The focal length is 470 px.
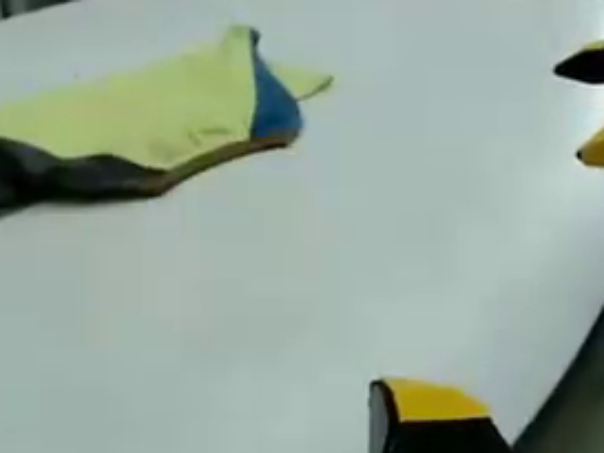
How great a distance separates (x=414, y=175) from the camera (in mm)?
362

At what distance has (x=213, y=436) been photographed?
18.8cm

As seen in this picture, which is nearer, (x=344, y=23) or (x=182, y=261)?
(x=182, y=261)

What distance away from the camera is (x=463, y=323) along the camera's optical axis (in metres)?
0.25

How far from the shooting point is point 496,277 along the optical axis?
0.28m

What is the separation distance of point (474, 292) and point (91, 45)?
2.124 ft

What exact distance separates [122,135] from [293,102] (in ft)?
0.54

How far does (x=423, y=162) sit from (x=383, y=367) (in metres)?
0.20

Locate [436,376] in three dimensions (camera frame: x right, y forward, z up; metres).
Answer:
(0.071, 0.221, -0.074)

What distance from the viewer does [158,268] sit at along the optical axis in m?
0.27

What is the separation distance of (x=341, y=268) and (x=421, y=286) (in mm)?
49

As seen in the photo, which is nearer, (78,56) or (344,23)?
(78,56)

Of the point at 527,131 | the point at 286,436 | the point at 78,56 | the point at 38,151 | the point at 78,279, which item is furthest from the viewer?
the point at 78,56

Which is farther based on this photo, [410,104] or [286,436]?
[410,104]

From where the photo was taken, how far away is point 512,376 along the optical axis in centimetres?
22.0

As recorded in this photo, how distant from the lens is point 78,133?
0.38 m

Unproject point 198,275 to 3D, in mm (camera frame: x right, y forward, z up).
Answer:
(-59, 267, -28)

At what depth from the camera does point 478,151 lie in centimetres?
39.8

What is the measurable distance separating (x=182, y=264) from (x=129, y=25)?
0.63 metres

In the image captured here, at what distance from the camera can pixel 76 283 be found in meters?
0.25

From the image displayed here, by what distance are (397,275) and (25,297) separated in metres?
0.22

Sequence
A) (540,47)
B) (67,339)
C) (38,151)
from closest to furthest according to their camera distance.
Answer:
1. (67,339)
2. (38,151)
3. (540,47)

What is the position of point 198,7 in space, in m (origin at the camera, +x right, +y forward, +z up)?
(-0.184, 0.820, 0.421)
